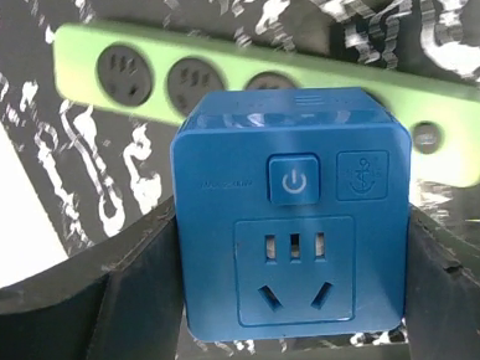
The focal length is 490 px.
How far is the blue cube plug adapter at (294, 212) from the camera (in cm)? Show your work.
Real size ~ 5.7 cm
Endpoints: (177, 218), (408, 208)
Size in the image = sqrt((408 - 177)**2 + (218 - 208)**2) = 231 px
Depth = focal length * real size / size in the image = 490 * 5.7 / 231 = 12.1 cm
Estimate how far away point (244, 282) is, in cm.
12.3
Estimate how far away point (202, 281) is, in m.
0.123
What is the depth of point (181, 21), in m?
0.285
